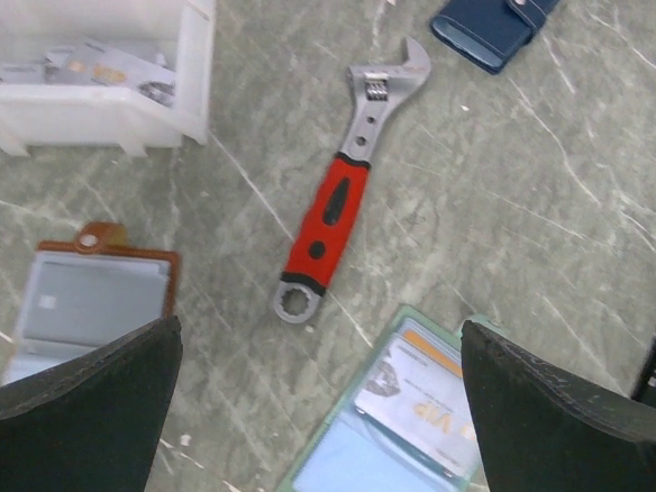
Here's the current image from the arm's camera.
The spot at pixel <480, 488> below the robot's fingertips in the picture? yes
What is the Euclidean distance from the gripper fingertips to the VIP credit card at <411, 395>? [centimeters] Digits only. 19.7
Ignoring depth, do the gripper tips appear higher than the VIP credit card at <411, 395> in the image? yes
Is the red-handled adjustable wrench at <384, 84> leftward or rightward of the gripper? right
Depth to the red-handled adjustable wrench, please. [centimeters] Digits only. 39.0
